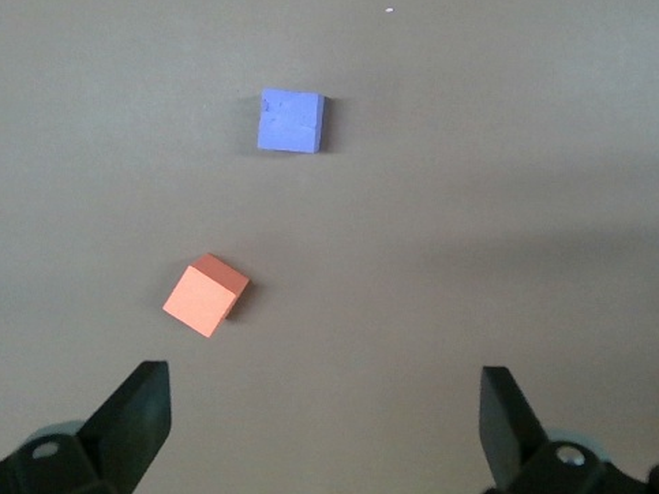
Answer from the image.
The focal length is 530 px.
* **L/R offset from the jaws to the purple block near (x=289, y=119):** 6 cm to the left.
* **fingertips to the orange block near (x=206, y=295) along approach axis:** 40 cm.
* **forward TCP travel left to the purple block near (x=289, y=119):** 39 cm.
* **Gripper-view vertical move to the purple block near (x=289, y=119):** Up.
* **lateral gap from the jaws to the orange block near (x=206, y=295):** 15 cm to the left.
